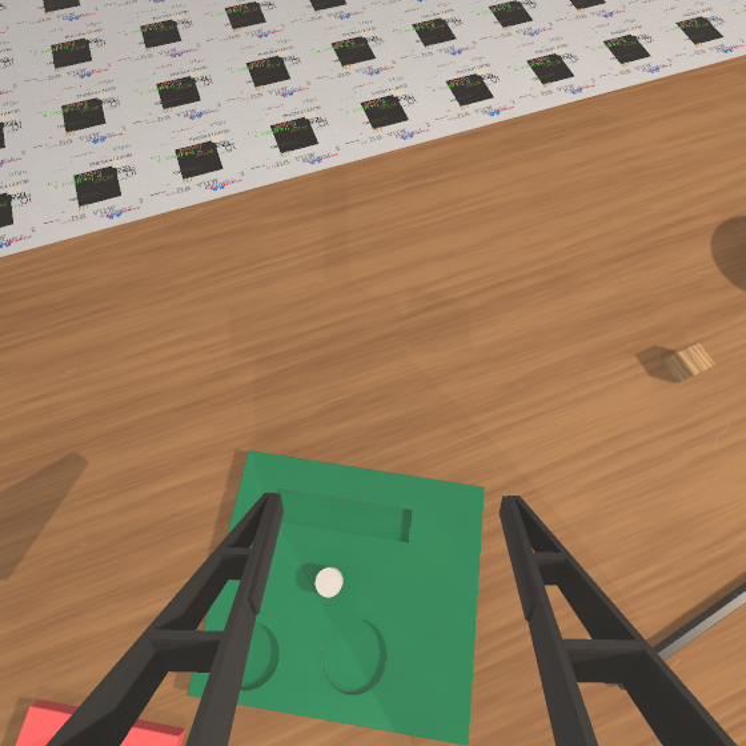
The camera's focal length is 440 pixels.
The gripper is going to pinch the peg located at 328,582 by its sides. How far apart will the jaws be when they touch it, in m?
0.016 m.
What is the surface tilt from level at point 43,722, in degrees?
0 degrees.
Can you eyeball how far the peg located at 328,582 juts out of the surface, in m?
0.011 m.
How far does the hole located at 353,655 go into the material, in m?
0.004 m.
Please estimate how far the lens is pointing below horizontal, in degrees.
70 degrees.
